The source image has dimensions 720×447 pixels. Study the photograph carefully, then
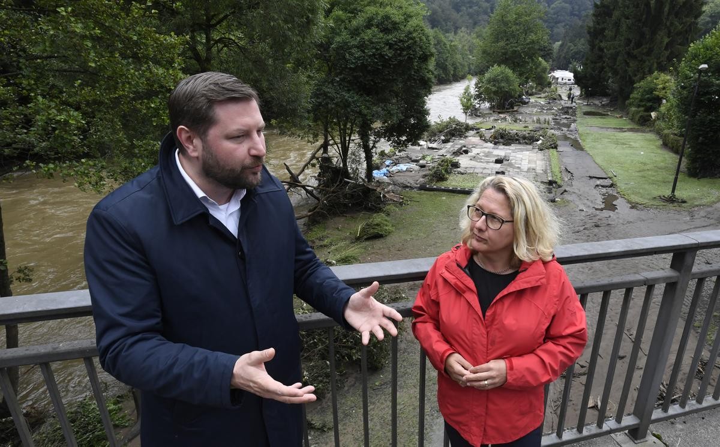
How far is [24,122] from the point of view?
22.9 ft

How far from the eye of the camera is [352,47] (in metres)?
13.7

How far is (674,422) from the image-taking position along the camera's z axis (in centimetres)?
278

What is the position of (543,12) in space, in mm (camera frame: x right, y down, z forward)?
(21049, -24184, 50500)

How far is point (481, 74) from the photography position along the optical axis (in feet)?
170

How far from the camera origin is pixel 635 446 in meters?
2.63

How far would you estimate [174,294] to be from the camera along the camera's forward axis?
133cm

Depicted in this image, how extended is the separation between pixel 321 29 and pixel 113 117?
8.10 meters

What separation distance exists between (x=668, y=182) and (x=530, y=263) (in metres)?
18.5

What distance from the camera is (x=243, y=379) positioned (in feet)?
3.98

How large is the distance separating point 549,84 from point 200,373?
76.9m

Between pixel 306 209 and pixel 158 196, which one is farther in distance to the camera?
pixel 306 209

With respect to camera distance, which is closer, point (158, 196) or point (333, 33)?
point (158, 196)

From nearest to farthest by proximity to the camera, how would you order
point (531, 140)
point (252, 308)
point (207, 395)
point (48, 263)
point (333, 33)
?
point (207, 395) → point (252, 308) → point (48, 263) → point (333, 33) → point (531, 140)

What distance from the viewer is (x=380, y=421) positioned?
5.11 meters

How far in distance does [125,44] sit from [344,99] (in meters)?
8.04

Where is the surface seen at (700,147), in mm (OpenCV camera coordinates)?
(12715, -2845, 16422)

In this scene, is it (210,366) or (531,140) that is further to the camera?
(531,140)

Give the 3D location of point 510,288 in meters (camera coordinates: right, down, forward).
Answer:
(0.59, 0.25, 1.73)

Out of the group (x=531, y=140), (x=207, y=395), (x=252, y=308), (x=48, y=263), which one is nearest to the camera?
(x=207, y=395)

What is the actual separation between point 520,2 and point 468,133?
31502 mm

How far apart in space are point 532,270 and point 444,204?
13.7 meters

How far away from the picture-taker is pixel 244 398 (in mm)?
1507
